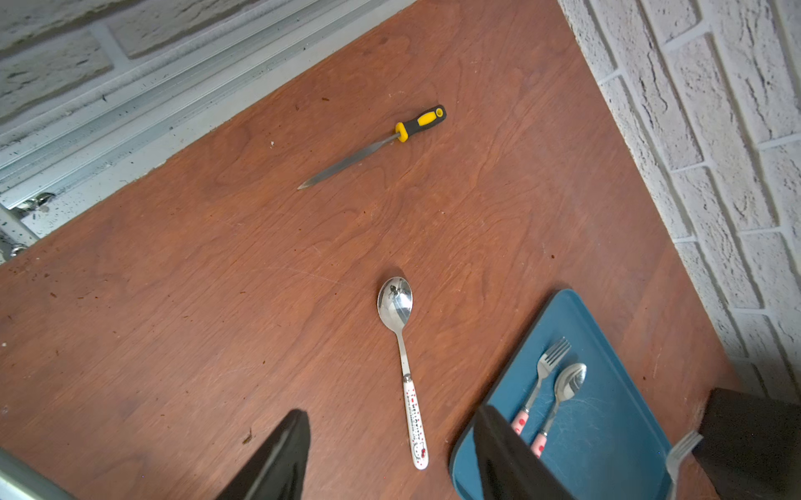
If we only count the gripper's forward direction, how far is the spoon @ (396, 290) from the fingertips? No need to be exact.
16 cm
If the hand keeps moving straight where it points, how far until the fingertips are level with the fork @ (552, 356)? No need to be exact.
20 cm
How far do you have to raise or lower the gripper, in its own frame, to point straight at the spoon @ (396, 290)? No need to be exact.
Down by 6 cm
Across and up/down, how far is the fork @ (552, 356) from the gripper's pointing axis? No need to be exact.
Right by 20 cm / down by 18 cm
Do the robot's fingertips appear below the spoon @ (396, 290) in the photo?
Yes
